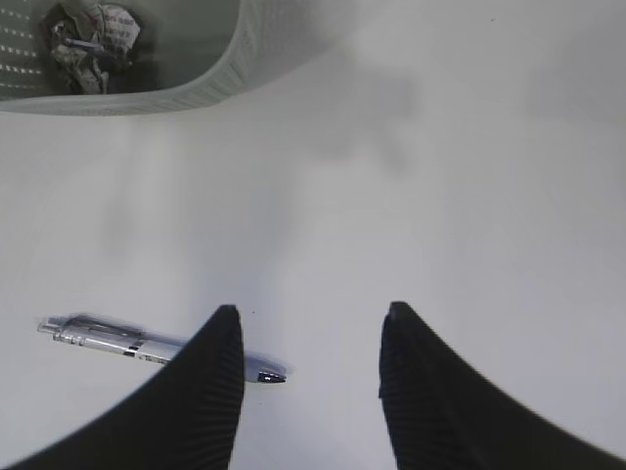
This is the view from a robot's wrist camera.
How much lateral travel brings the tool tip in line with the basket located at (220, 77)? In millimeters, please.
35 millimeters to the left
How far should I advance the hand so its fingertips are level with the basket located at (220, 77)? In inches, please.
4.3 inches
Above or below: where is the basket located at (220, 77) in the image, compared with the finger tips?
above
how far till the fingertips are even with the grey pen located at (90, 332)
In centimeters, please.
13.5 centimeters
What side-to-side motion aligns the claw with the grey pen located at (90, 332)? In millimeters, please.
128 millimeters to the left
